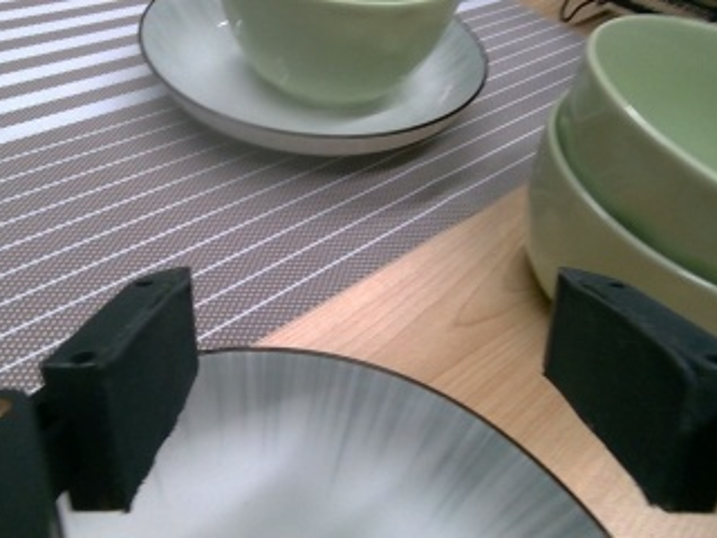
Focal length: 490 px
Estimate how far from the lens the spot at [370, 440] is. (in centimeters) Roughly is fine. Reply in plain English. -> It's about 13 centimetres away.
Checking: how far is the stacked green bowls at [680, 169] from the striped placemat at [19, 191], in centimeters? Roughly is fine. Reply in plain English. -> ~23 centimetres
What's the front-to-back distance from the stacked green bowls at [680, 169] to the spot at [41, 279], relative to the camera, in centimeters? Roughly is fine. Reply in plain English. -> 5 centimetres farther.
Tell me how far into the scene the spot at [529, 151] sits, measured from the camera. (in centimeters) Roughly is fine. Reply in plain English. -> I'd estimate 27 centimetres.
Along the viewing direction, how far away is the spot at [509, 252], in centimeters? Roughly is fine. Reply in plain English. -> Close to 22 centimetres.
Kindly provide the distance between the spot at [41, 279] and the grey plate at [332, 447]. (in centimeters) Roughly is fine. Reply in plain English. -> That's roughly 12 centimetres.
Range to the spot at [671, 218], in centimeters? Roughly is fine. Reply in plain English. -> 13 centimetres, roughly.
Judge whether the striped placemat at [19, 191] lies more than 30 centimetres away from the camera. -> no
